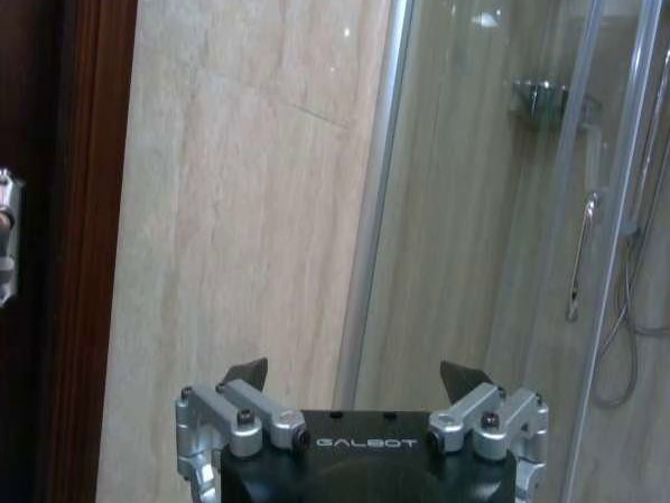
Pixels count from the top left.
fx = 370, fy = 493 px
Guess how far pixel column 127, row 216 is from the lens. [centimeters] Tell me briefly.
Roughly 50.5 centimetres.

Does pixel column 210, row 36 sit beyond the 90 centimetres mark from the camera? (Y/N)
N.

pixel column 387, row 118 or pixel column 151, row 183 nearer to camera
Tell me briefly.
Pixel column 151, row 183 is closest.

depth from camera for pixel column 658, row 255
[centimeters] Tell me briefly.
Approximately 107.7 centimetres.

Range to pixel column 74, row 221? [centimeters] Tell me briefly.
46.1 centimetres.

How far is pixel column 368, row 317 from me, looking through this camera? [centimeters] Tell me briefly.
The depth is 79.2 centimetres.

